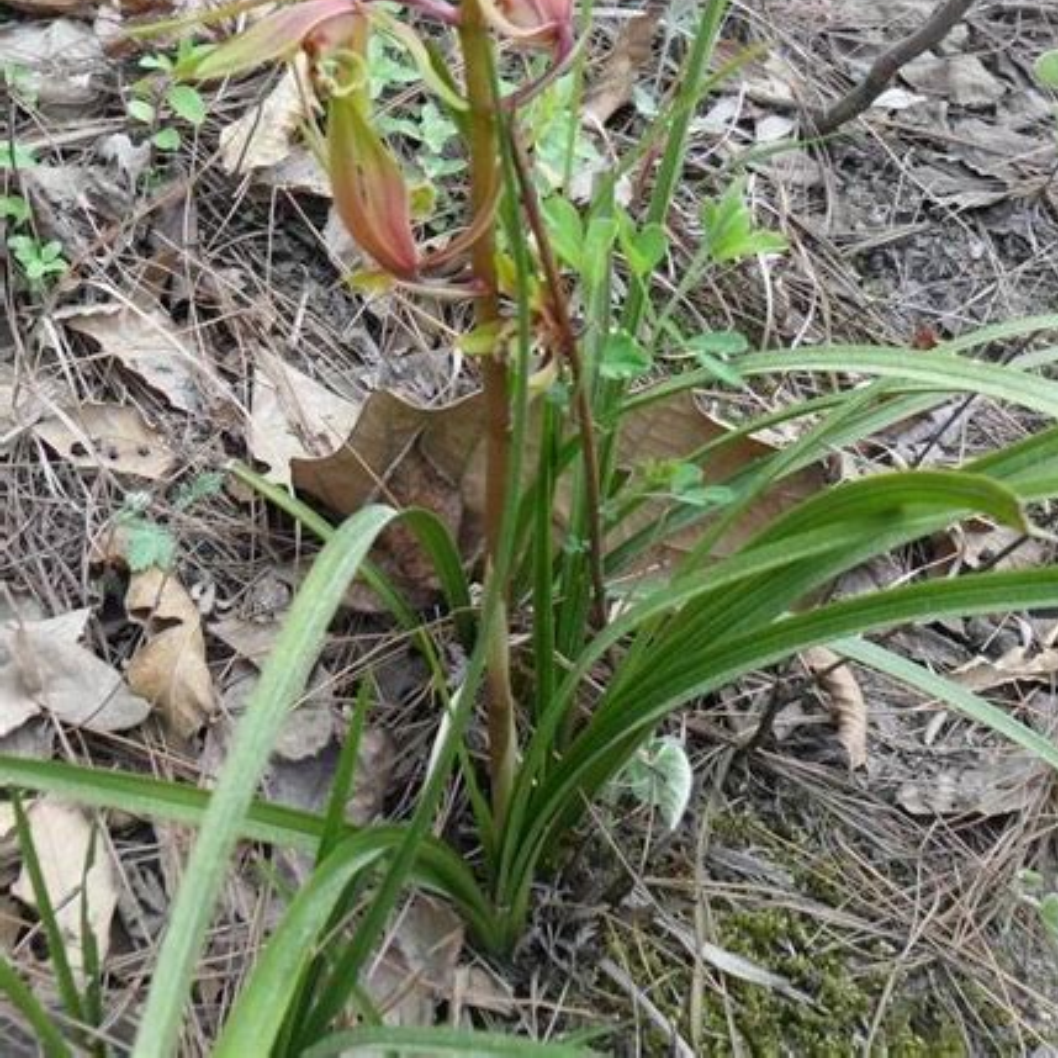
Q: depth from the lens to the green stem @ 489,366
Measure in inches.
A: Somewhere near 23.2 in.
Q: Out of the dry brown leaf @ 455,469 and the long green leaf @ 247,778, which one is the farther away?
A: The dry brown leaf is farther.
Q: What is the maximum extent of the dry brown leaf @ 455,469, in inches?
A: Maybe 7.5 in.
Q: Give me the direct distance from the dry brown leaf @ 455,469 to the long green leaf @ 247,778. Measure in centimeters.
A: About 28.2 cm apart.
